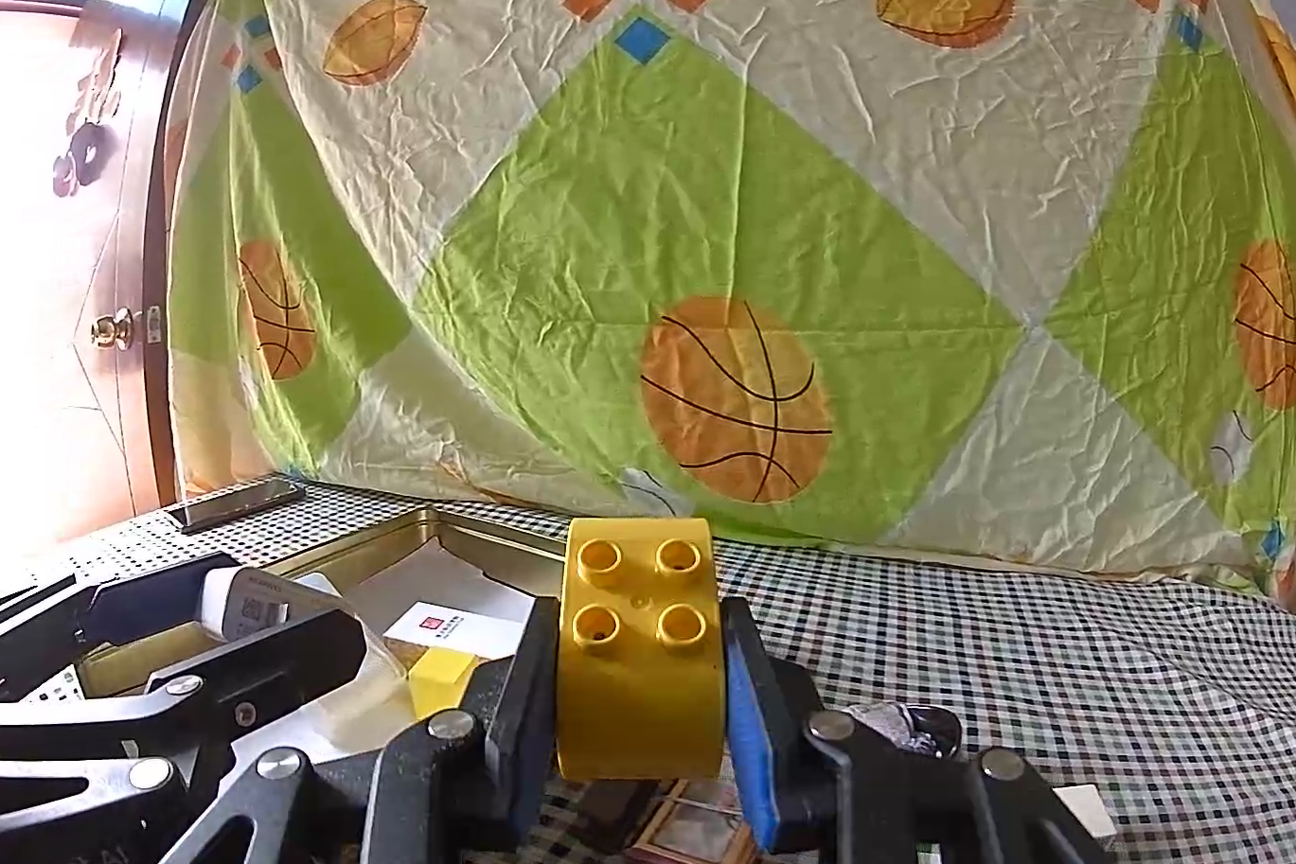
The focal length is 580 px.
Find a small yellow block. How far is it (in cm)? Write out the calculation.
Location: (641, 638)
Endpoints: (559, 649), (721, 649)
Apparent size = 721 - 559 = 162 px
True size ≈ 3.0 cm
Depth = focal length * true size / apparent size = 580 * 3.0 / 162 = 10.7 cm
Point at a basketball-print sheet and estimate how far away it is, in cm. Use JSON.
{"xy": [783, 189], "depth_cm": 39.9}
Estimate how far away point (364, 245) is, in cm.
52.9
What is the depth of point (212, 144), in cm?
52.9
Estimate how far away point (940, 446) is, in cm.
40.8
